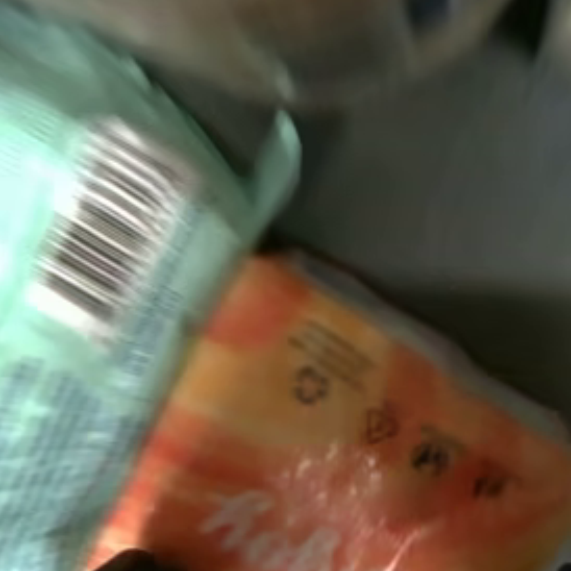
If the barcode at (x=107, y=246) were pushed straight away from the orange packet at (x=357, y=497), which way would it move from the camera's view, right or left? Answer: left
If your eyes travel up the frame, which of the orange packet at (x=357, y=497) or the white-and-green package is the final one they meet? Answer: the white-and-green package
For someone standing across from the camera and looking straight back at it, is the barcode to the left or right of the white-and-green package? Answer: left
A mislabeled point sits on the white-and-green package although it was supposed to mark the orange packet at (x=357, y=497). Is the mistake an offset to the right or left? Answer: left
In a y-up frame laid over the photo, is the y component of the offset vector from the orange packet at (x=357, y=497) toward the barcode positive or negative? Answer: positive
